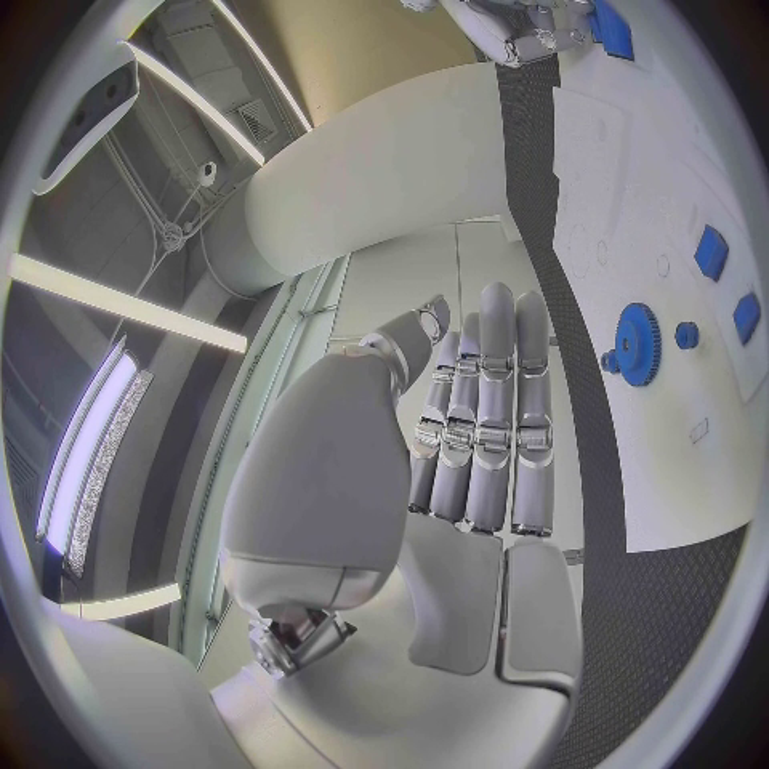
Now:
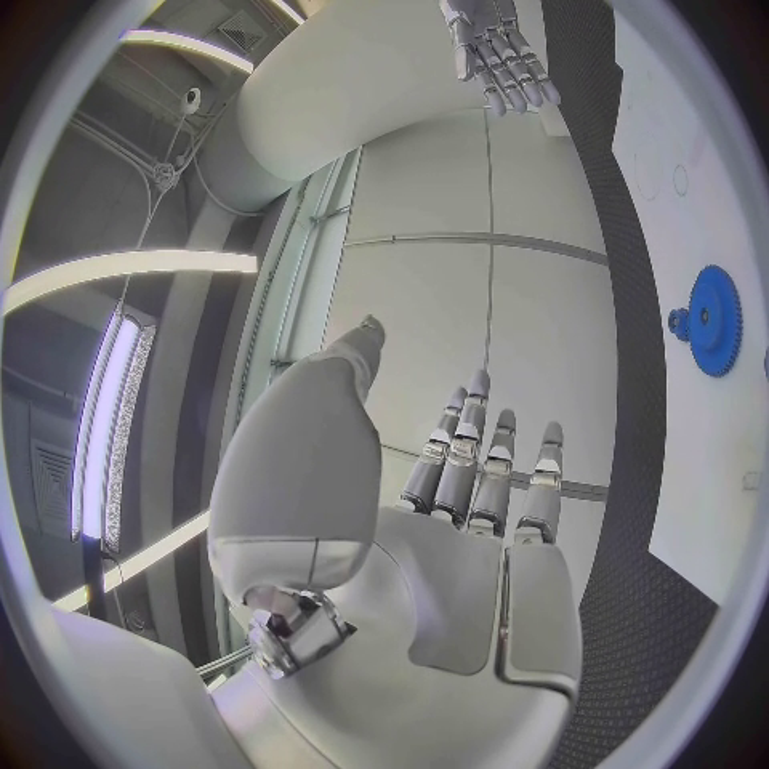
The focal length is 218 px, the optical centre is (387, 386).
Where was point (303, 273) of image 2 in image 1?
[287, 363]
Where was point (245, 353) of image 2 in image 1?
[225, 430]
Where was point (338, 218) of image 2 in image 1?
[325, 315]
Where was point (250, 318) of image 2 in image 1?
[233, 396]
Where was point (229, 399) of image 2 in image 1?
[204, 472]
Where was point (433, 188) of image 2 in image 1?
[411, 293]
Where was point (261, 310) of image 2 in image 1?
[245, 391]
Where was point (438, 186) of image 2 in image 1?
[415, 292]
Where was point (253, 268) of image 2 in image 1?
[242, 347]
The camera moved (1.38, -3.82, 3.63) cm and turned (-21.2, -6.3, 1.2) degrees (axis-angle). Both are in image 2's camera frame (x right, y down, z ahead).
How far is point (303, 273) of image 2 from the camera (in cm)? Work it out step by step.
Match in image 1: (287, 363)
Lens distortion: too large to triangulate
Depth ~ 160.4 cm
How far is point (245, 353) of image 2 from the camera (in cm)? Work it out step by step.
Match in image 1: (225, 430)
Lens distortion: too large to triangulate
Depth ~ 124.4 cm
